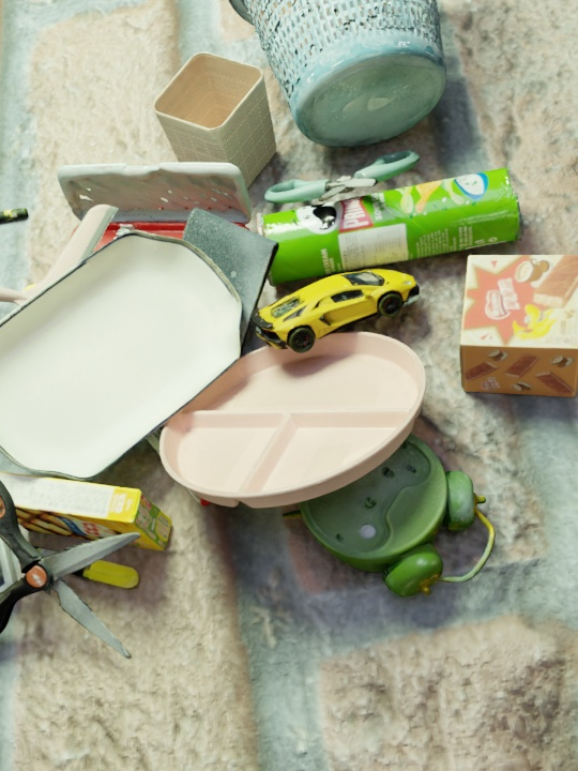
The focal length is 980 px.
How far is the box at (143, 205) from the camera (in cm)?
98.7
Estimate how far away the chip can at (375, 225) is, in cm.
92.2
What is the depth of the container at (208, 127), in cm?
101.8
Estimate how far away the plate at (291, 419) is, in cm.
82.3
